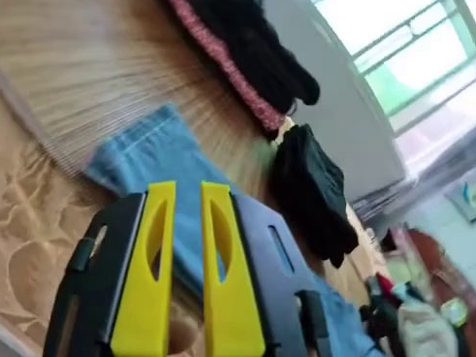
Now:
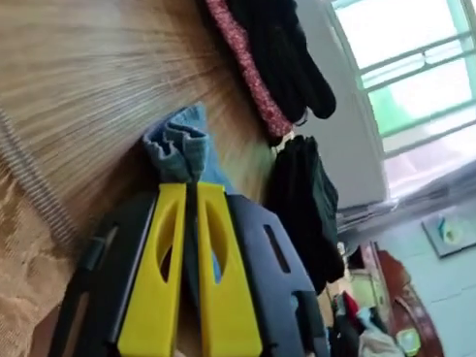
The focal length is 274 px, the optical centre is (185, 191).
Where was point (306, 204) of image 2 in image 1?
[306, 181]
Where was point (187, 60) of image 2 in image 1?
[172, 75]
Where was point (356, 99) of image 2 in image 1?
[354, 85]
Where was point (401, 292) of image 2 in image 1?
[439, 265]
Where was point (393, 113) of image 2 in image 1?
[394, 90]
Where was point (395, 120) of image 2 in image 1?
[397, 97]
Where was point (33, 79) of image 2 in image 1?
[53, 98]
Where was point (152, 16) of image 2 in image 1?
[136, 44]
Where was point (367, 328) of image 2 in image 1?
[405, 301]
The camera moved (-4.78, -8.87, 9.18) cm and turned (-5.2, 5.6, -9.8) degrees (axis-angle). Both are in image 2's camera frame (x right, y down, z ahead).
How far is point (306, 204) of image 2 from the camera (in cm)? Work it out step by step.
Match in image 1: (306, 181)
Lens distortion: too large to triangulate
Depth: about 68.0 cm
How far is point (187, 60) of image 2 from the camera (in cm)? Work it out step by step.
Match in image 1: (172, 75)
Lens distortion: too large to triangulate
Depth: about 58.4 cm
